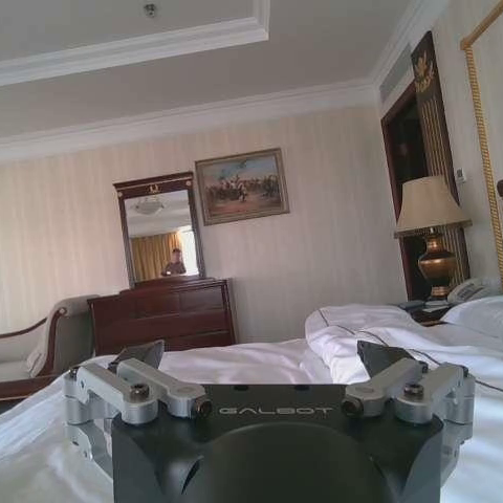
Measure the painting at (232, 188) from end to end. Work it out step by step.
Physical size ≈ 76.7 cm
Opposite edges: (200, 193), (284, 180)
Size in pixels = √((284 - 200)² + (193 - 180)²) = 85 px
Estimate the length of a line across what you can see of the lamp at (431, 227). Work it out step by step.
Physical size ≈ 57.3 cm
Opposite edges: (407, 181), (454, 269)
Size in pixels = √((454 - 407)² + (269 - 181)²) = 100 px
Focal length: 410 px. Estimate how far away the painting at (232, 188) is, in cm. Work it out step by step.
Distance from the camera = focal length · physical size / size in pixels = 410 · 76.7 / 85 = 370.0 cm
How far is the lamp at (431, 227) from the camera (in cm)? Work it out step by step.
Distance from the camera = focal length · physical size / size in pixels = 410 · 57.3 / 100 = 234.9 cm
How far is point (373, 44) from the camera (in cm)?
307.6
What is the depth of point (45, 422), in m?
1.04
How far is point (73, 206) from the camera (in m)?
3.80
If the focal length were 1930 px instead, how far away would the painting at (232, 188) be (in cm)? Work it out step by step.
Distance from the camera = focal length · physical size / size in pixels = 1930 · 76.7 / 85 = 1741.5 cm
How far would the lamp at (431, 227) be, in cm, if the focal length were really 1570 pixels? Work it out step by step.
Distance from the camera = focal length · physical size / size in pixels = 1570 · 57.3 / 100 = 899.6 cm
